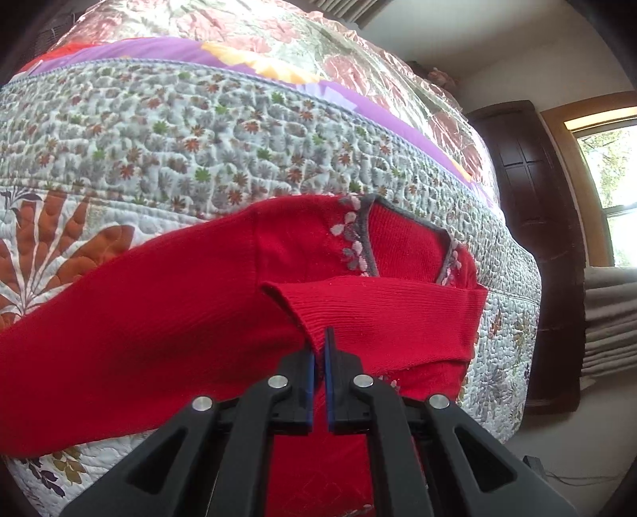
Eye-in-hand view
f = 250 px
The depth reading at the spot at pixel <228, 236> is 190 mm.
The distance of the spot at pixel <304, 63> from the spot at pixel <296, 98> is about 511 mm.
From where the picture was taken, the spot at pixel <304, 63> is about 519 mm away.
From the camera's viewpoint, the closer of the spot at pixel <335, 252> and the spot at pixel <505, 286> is the spot at pixel <335, 252>.
